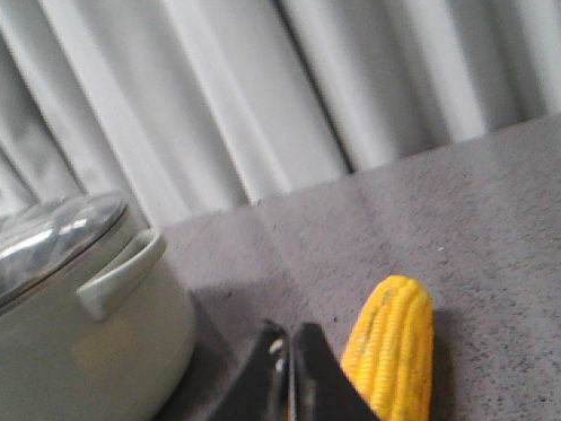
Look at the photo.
Query: How far is the surface at (524, 133) located from the surface at (353, 32) (cm)? Answer in a sentence.
Result: The straight-line distance between the surface at (524, 133) and the surface at (353, 32) is 22.5 cm.
Query: Compute the depth of the surface at (66, 352) in camera coordinates. (Unit: cm) Answer in a sentence.
Result: Along the camera's viewing axis, the surface at (66, 352) is 33.5 cm out.
Query: Estimate, in the real 3D scene, the distance from the surface at (359, 247) to the surface at (66, 352). (Unit: cm) Answer in a sentence.
Result: The surface at (66, 352) lies at a distance from the surface at (359, 247) of about 27.9 cm.
Query: which is deeper the surface at (146, 122) or the surface at (524, 133)
Answer in a sentence.
Result: Of the two, the surface at (146, 122) and the surface at (524, 133), the farther is the surface at (146, 122).
